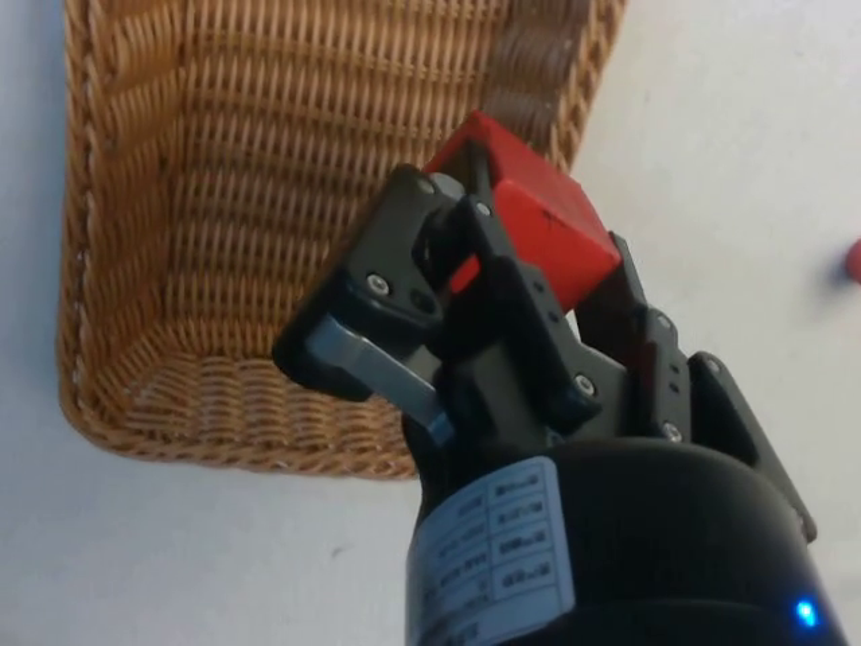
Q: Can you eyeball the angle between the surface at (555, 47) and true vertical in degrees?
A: 16°
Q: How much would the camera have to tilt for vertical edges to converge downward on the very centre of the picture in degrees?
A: 32°
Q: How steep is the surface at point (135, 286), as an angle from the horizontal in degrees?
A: 67°
